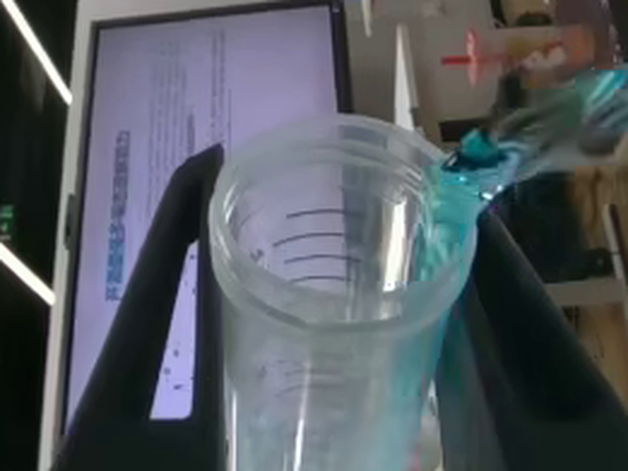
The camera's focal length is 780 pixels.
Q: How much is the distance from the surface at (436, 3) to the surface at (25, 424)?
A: 129.8 inches.
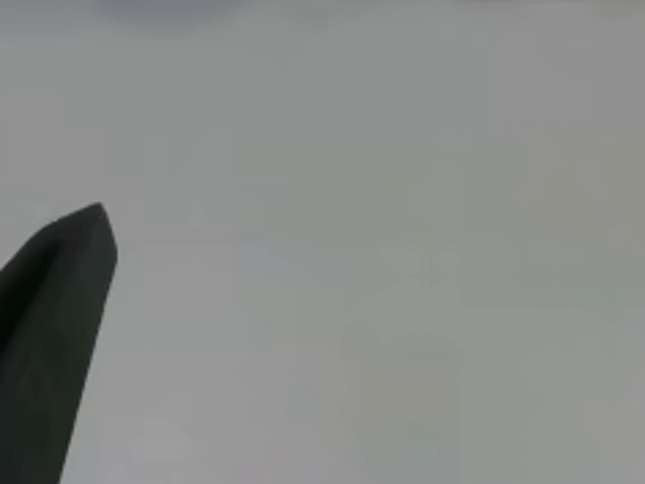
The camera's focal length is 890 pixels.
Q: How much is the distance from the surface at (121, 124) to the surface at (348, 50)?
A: 4.6 inches.
